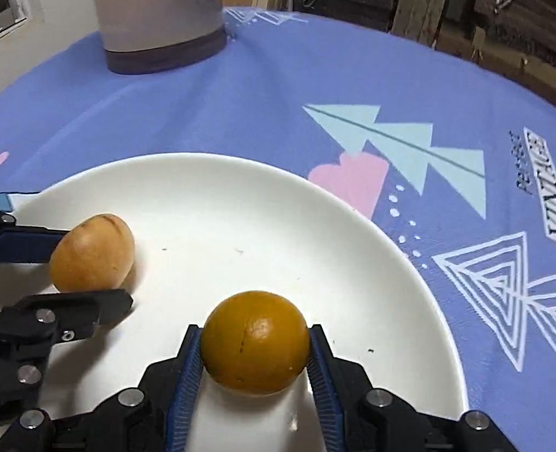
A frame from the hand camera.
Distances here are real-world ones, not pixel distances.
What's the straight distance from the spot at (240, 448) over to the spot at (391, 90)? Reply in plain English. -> roughly 32.8 centimetres
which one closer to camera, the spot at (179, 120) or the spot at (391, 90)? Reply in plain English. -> Pretty sure it's the spot at (179, 120).
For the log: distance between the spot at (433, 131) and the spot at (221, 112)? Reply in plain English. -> Estimated: 18.5 centimetres.
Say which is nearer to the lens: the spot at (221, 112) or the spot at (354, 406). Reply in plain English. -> The spot at (354, 406) is closest.
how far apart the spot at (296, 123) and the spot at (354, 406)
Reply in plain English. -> I get 22.6 centimetres.
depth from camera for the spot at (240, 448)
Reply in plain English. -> I'd estimate 11.2 centimetres.
